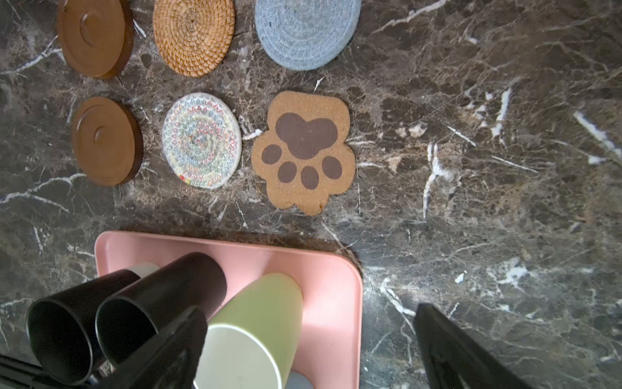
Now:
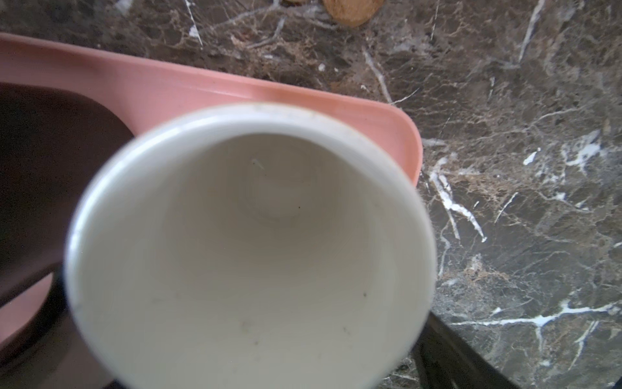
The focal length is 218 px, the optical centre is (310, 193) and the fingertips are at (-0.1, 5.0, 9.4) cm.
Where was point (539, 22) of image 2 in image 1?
[430, 196]
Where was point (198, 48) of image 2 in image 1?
[246, 230]
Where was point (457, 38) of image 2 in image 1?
[376, 211]
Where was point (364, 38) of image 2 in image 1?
[321, 218]
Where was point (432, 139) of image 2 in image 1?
[376, 266]
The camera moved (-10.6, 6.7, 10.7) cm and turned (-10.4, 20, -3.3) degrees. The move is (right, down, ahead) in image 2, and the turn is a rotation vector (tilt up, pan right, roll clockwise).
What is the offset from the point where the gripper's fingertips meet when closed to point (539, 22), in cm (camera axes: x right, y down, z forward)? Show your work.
Same point in image 1: (430, 196)
Lens distortion: small
Corrected for the turn = (430, 196) rotated by (10.4, -20, 3.3) degrees = (345, 162)
Parallax in x = 345 - 539 = -194 px
Pixels from centre = 345 - 310 = 35 px
Depth = (focal length * move right - pixels from centre * move ahead) / parallax = (218 * (-10.6) - 35 * 10.7) / (-194) = (-2310.8 - 374.5) / (-194) = -2685.3 / (-194) = 13.8 cm
Right of the camera ≈ 14.5 cm
Down from the camera ≈ -10.2 cm
Offset = (right, down, depth) - fingertips = (14.5, -10.2, 13.8) - (-0.1, 5.0, 9.4) = (14.6, -15.2, 4.4) cm
If I closed now, would that point be between the fingertips? no
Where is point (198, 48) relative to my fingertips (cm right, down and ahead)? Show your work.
Same point in image 1: (246, 230)
Lens distortion: small, but non-square pixels can throw off triangulation
Estimated depth ≈ 12.4 cm
Right of the camera ≈ -6.4 cm
Down from the camera ≈ -7.7 cm
Offset = (right, down, depth) - fingertips = (-6.4, -7.7, 12.4) - (-0.1, 5.0, 9.4) = (-6.3, -12.7, 3.0) cm
If I closed now, would that point be between the fingertips? no
